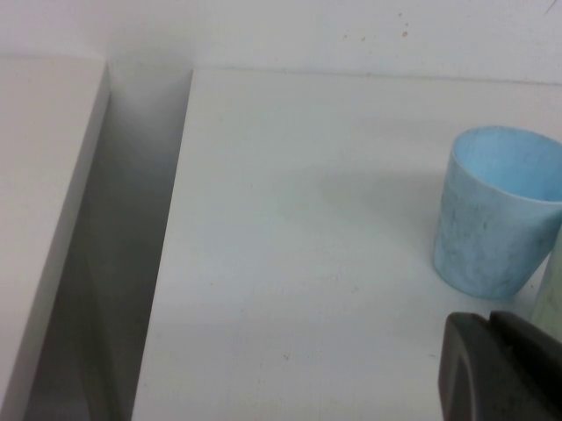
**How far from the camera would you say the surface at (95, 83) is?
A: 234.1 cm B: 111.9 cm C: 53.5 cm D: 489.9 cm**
C: 53.5 cm

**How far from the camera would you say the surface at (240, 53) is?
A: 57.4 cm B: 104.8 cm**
A: 57.4 cm

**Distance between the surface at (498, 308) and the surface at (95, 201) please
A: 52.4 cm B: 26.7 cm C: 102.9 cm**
A: 52.4 cm

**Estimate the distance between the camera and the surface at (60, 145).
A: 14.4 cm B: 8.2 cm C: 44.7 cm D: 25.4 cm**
C: 44.7 cm

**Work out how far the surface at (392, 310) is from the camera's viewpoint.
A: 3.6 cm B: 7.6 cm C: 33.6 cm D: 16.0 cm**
C: 33.6 cm

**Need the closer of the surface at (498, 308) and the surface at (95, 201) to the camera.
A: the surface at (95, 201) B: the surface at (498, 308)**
B: the surface at (498, 308)

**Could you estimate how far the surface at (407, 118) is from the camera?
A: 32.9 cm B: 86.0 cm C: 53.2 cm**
C: 53.2 cm

